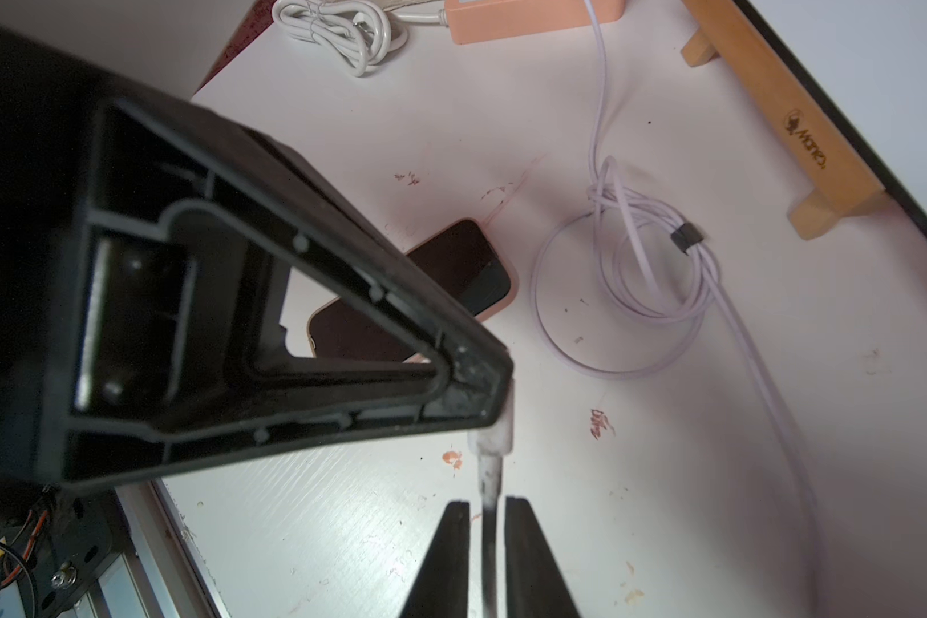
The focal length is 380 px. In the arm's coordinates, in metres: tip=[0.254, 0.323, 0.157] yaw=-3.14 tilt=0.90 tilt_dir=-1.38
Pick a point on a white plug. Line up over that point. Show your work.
White plug: pixel (496, 434)
Where the gripper would land: (538, 503)
Error right in the image ≈ 0.006 m (as if seen from straight overhead; perspective puts the point's pixel left of the landing spot)
Error up in the image ≈ 0.018 m
Image right, in the arm's axes = (cos(yaw), sin(yaw)) = (cos(-3.14), sin(-3.14)) = (-1.000, -0.002)
Image up, in the arm's axes = (-sin(yaw), cos(yaw)) = (0.002, -1.000)
Move = error right * image right + error up * image up = 0.006 * (-1.000, -0.002) + 0.018 * (0.002, -1.000) = (-0.006, -0.018) m
Goal = tip + move = (0.254, 0.323) + (-0.006, -0.018) = (0.248, 0.305) m
Distance to move = sqrt((-0.006)^2 + (-0.018)^2) = 0.019 m
Lined up before moving (within 0.02 m)? 0.019 < 0.02, so yes
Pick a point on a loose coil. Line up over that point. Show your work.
Loose coil: pixel (610, 371)
Where the gripper would land: (538, 503)
Error right in the image ≈ 0.048 m
Error up in the image ≈ 0.070 m
Image right, in the arm's axes = (cos(yaw), sin(yaw)) = (cos(-3.14), sin(-3.14)) = (-1.000, -0.002)
Image up, in the arm's axes = (-sin(yaw), cos(yaw)) = (0.002, -1.000)
Move = error right * image right + error up * image up = 0.048 * (-1.000, -0.002) + 0.070 * (0.002, -1.000) = (-0.048, -0.070) m
Goal = tip + move = (0.254, 0.323) + (-0.048, -0.070) = (0.206, 0.253) m
Distance to move = sqrt((-0.048)^2 + (-0.070)^2) = 0.085 m
Lined up before moving (within 0.02 m)? 0.085 >= 0.02, so no
